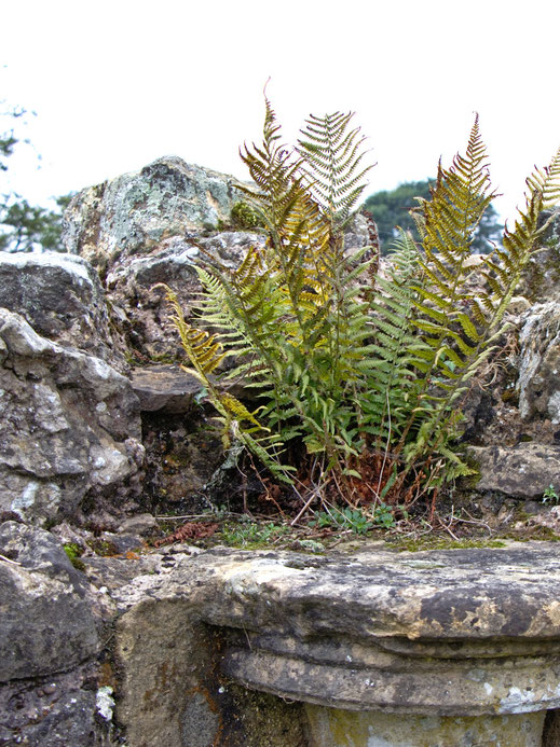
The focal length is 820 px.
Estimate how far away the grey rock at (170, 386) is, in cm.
263.7
